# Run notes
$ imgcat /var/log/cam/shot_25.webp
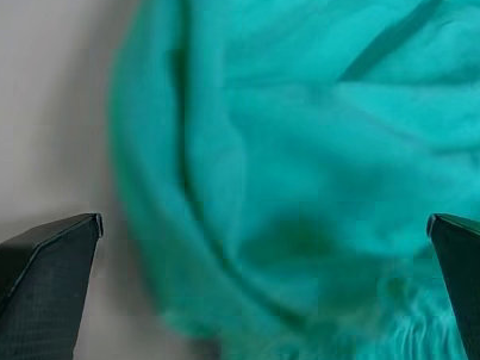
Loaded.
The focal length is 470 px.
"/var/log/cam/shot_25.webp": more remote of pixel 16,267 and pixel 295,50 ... Pixel 295,50
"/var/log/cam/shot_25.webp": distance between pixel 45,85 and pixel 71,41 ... 0.5 inches
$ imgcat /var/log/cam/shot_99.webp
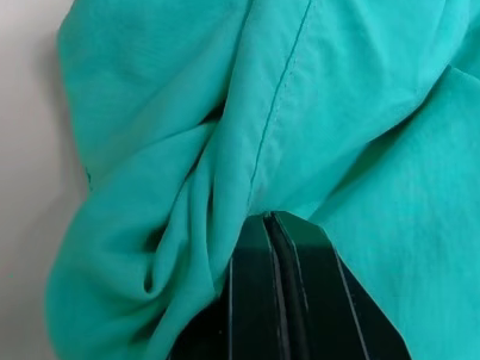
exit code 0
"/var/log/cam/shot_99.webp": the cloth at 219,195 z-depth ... 2.9 inches
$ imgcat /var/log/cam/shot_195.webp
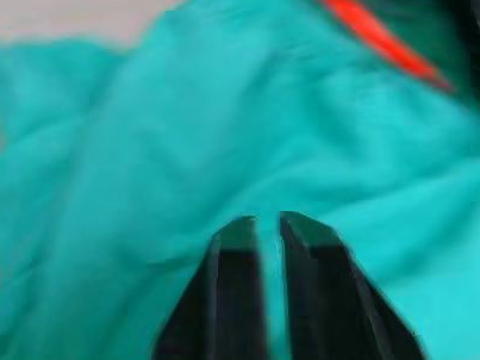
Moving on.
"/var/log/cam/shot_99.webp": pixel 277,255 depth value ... 2.8 inches
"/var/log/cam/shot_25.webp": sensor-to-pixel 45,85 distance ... 4.0 inches
